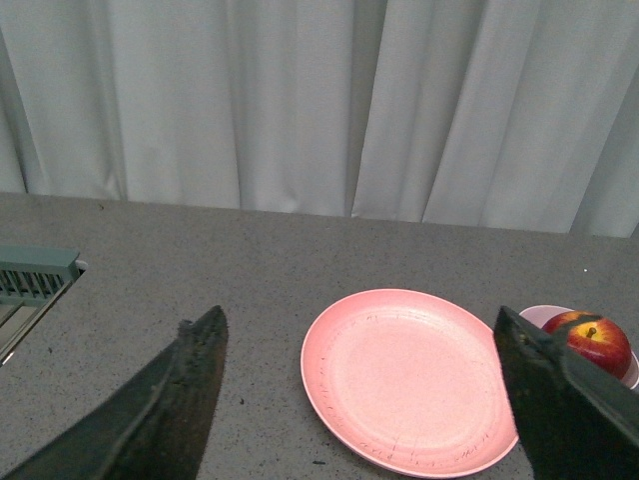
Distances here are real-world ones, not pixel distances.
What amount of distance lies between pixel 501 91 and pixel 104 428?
648 millimetres

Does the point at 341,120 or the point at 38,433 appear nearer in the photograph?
the point at 38,433

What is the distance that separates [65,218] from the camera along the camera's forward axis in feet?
2.169

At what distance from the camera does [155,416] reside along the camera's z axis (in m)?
0.065

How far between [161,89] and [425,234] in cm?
48.2

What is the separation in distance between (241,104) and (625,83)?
56.7 centimetres

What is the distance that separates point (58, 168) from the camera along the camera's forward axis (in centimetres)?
69.3

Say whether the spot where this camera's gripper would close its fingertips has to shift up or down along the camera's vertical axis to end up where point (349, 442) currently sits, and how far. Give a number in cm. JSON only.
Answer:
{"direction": "down", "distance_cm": 14.9}

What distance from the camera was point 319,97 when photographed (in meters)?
0.601

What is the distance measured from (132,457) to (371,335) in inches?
16.49

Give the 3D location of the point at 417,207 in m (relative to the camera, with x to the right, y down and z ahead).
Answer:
(0.175, -0.068, 0.704)

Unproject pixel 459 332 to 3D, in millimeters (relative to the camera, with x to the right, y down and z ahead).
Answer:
(165, 101, 466)

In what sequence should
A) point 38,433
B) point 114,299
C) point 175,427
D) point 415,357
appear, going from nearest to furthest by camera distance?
point 175,427 → point 38,433 → point 415,357 → point 114,299

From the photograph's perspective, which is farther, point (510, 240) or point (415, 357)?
point (510, 240)

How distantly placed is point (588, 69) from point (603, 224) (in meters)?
0.289

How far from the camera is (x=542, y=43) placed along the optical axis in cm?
55.3

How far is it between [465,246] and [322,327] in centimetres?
32.5

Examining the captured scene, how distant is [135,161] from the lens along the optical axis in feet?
2.232

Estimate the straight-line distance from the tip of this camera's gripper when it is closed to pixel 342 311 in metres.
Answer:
0.377

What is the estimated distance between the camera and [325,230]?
67.1 centimetres

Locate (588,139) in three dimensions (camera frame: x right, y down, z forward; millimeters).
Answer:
(423, -167, 618)

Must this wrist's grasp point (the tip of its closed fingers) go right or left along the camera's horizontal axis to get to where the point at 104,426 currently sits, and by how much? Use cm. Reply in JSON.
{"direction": "left", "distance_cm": 4.4}

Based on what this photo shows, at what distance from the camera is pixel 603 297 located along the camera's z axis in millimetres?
565

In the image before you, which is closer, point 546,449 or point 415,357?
point 546,449

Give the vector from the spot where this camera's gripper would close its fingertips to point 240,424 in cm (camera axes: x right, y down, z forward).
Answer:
(-8.3, 14.7, 26.6)

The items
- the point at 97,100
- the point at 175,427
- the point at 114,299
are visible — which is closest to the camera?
the point at 175,427

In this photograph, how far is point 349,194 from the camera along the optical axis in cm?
70.1
